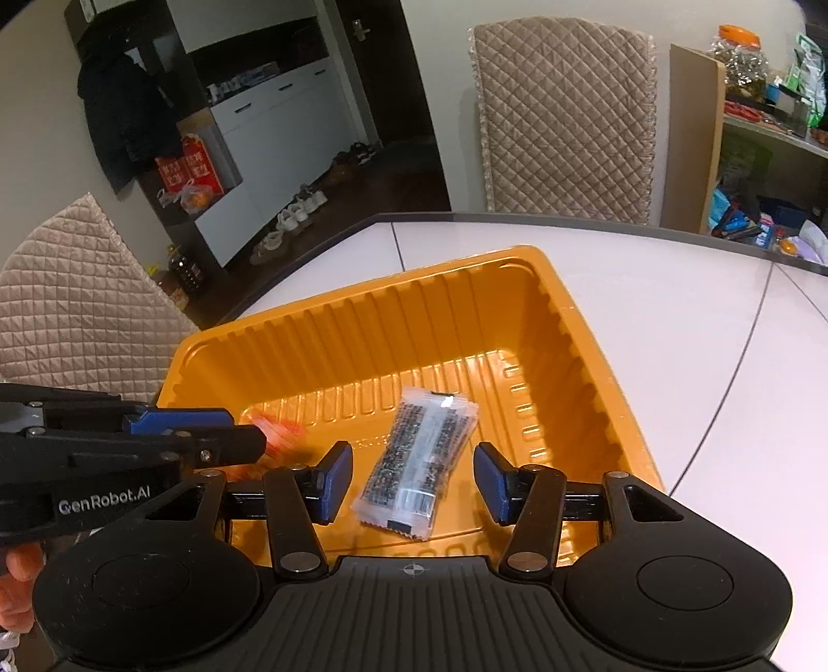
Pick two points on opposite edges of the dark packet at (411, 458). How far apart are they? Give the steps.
Real span: about 4.0 cm
Opposite edges: (385, 447), (450, 474)
Span in the image = sqrt((450 - 385)^2 + (474 - 447)^2) = 70 px
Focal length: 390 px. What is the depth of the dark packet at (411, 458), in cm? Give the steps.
Distance = focal length * real span / span in the image = 390 * 4.0 / 70 = 22.3 cm
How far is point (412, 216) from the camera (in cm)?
42.4
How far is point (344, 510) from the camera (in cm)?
21.5
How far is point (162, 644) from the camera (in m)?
0.032
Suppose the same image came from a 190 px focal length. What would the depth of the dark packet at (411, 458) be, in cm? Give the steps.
Distance = focal length * real span / span in the image = 190 * 4.0 / 70 = 10.9 cm
